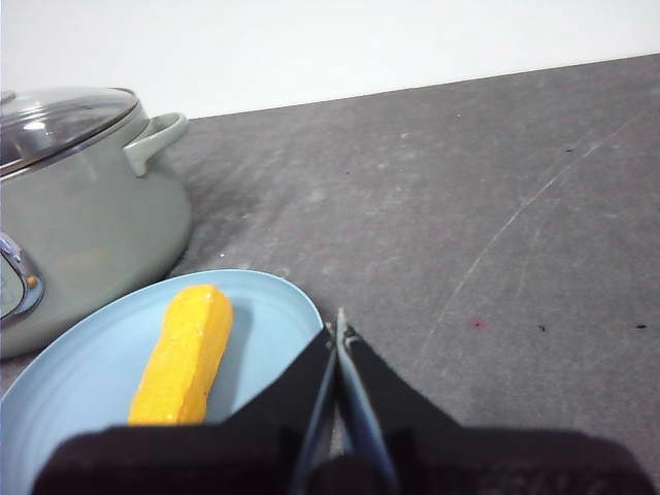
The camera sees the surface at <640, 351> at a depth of 250 mm.
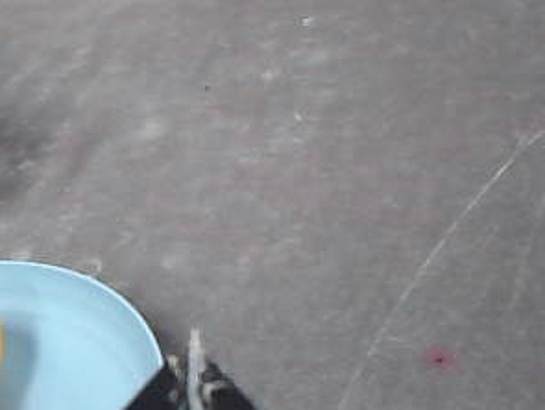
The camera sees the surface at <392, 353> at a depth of 301 mm.
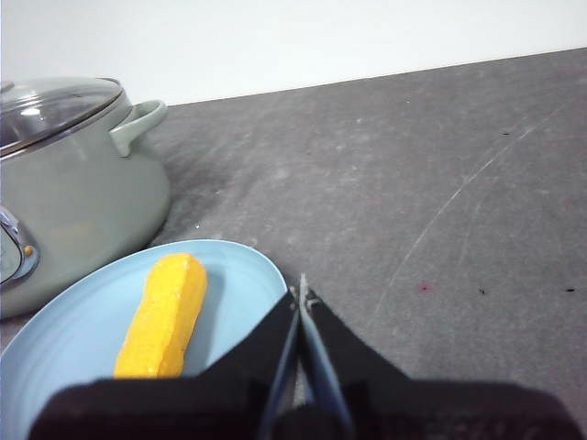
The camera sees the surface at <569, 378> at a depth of 217 mm.
